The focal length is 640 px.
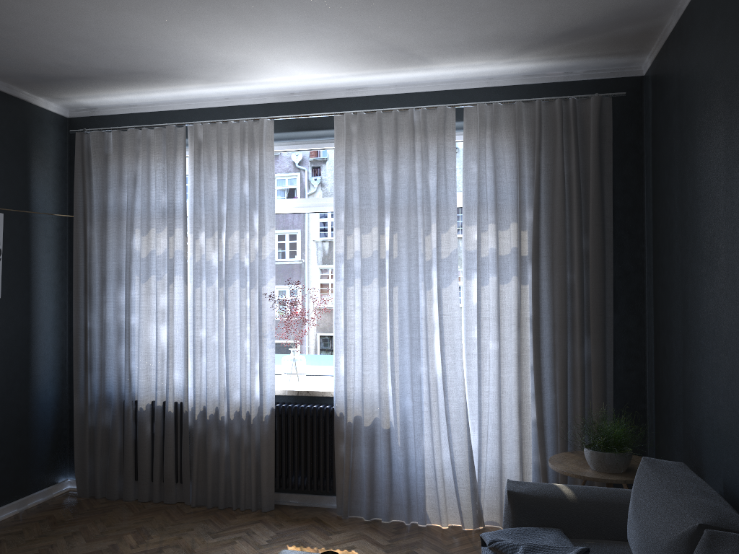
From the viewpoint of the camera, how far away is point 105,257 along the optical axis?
484 cm

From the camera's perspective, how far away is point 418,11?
3346mm

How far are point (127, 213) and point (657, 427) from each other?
3.92 m

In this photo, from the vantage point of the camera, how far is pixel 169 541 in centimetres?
396

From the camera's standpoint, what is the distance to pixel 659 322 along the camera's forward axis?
3.81 metres

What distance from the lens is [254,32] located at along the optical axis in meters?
3.59

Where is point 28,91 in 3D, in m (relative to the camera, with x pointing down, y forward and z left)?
(-1.41, 4.62, 2.46)

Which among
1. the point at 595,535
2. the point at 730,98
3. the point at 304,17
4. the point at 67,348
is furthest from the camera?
the point at 67,348

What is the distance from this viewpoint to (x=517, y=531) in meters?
2.90

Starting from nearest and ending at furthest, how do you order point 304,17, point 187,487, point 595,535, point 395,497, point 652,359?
point 595,535
point 304,17
point 652,359
point 395,497
point 187,487

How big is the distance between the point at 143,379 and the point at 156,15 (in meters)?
2.56

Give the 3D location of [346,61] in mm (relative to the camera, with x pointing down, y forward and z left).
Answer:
(-1429, 4054, 149)

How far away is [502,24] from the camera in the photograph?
3513 millimetres

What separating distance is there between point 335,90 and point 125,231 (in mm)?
1889

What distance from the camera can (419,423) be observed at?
4224 millimetres

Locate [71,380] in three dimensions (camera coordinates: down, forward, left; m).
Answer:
(0.74, 5.06, 2.36)

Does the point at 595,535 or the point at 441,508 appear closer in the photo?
the point at 595,535

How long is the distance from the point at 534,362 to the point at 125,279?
300 cm

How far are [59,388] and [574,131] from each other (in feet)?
13.8

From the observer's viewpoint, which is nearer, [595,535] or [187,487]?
[595,535]

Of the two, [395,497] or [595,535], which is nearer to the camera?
[595,535]

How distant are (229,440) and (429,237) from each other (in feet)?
6.58

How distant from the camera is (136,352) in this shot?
15.7 feet
